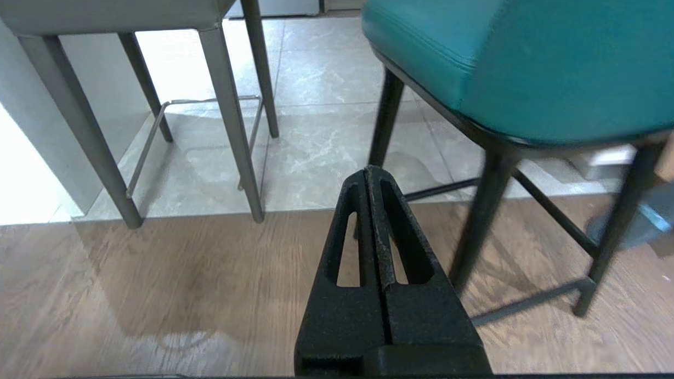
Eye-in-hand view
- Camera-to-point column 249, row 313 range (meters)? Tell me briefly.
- About 0.785 m.
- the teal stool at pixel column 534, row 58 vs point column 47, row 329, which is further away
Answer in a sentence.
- That's point column 47, row 329.
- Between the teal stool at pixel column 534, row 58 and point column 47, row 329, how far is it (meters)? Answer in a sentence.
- It comes to 1.009 m.
